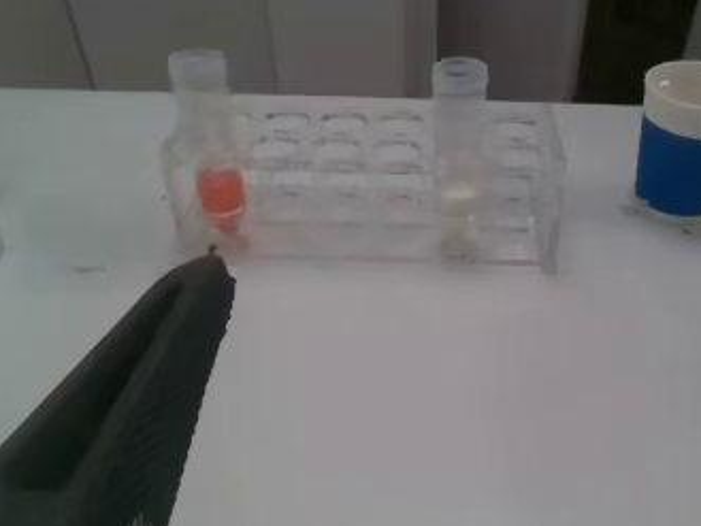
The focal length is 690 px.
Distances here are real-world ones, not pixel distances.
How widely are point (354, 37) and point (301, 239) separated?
0.845 meters

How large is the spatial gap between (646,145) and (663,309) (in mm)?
119

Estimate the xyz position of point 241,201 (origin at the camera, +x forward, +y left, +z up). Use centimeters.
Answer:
(44.4, 6.5, 3.7)

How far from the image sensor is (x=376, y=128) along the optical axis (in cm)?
44.9

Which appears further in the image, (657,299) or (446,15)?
(446,15)

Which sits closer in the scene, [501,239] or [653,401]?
[653,401]

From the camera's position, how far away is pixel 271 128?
458 millimetres

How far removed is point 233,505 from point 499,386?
0.477 feet

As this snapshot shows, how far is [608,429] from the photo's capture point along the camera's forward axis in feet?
1.081

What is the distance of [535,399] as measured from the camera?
13.71 inches

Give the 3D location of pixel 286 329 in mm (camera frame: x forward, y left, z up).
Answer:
(402, 35, -38)

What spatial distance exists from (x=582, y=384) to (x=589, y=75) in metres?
2.202

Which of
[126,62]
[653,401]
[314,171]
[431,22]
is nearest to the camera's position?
[653,401]

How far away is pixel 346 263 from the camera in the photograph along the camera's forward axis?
1.464 feet

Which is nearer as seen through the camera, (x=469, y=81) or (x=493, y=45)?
(x=469, y=81)

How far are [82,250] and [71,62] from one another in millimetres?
1186

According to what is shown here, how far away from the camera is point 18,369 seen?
0.393 metres

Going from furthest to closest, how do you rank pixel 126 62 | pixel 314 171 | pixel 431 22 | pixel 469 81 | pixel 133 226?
pixel 126 62, pixel 431 22, pixel 133 226, pixel 314 171, pixel 469 81

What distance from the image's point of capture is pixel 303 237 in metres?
0.448

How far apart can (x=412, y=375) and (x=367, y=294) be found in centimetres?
7.2

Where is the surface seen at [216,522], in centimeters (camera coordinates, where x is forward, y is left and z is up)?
(30.7, 5.9, -11.5)

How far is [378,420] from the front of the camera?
1.132 feet

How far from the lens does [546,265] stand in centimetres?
42.4
